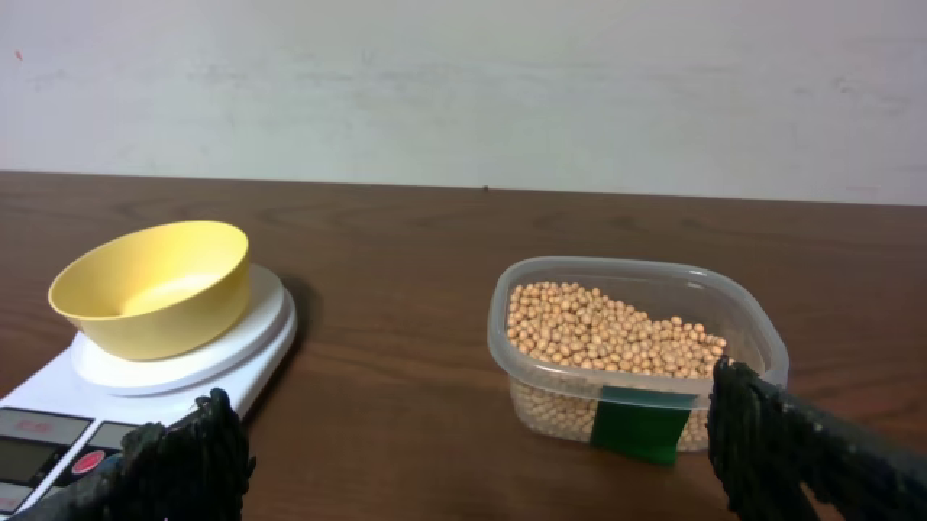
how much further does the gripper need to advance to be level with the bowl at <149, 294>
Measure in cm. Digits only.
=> 23.3
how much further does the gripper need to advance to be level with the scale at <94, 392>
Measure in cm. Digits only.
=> 16.1
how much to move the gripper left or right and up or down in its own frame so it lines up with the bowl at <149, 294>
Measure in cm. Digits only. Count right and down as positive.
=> (-23.4, 9.9)
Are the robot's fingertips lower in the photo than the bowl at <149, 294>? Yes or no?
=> Yes
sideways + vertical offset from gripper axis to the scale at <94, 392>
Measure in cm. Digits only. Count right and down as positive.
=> (-23.4, 13.1)
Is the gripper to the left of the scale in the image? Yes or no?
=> No
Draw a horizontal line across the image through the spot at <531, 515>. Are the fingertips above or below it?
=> Above
